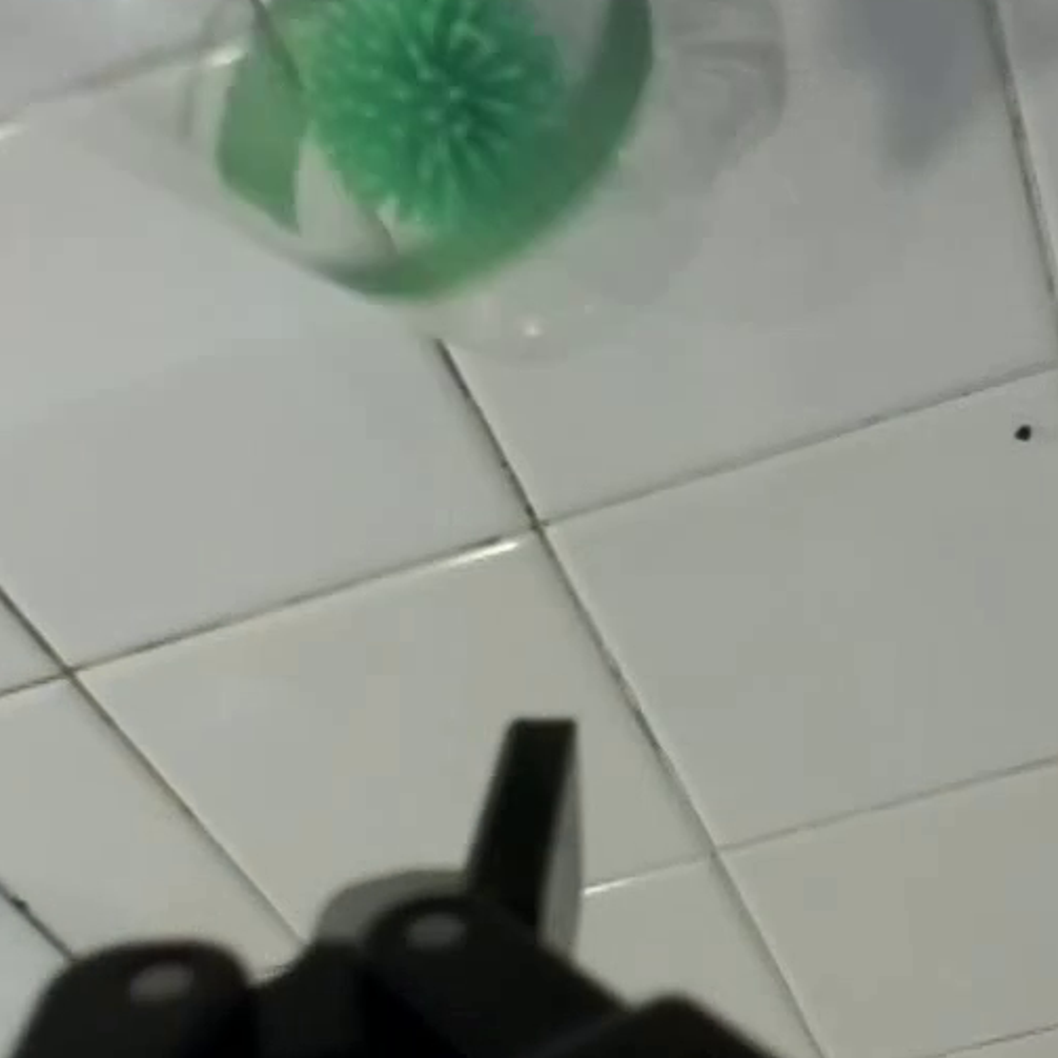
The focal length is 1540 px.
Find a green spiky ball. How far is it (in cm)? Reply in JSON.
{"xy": [425, 51], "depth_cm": 24.1}
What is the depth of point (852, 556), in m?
0.328
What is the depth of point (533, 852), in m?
0.128
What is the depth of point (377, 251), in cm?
27.6
